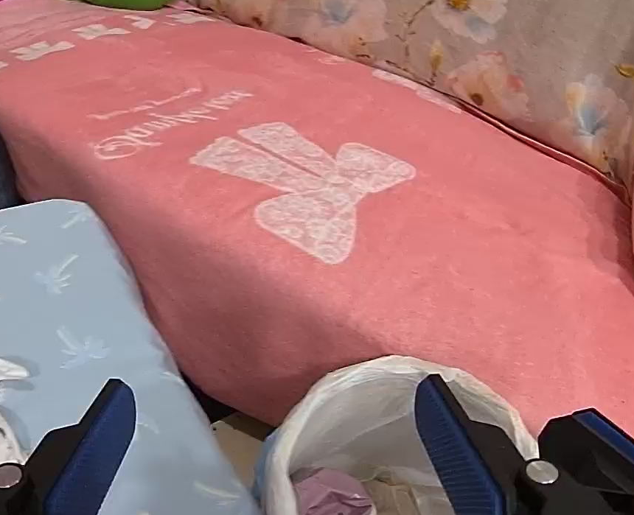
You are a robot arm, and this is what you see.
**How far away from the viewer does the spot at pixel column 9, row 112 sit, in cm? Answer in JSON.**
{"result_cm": 52.1}

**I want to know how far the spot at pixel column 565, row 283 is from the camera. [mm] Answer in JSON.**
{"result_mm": 531}

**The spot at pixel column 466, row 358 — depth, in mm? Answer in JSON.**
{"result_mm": 395}

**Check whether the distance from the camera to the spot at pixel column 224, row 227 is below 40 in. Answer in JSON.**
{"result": true}

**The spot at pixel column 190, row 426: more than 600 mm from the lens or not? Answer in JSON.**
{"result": false}

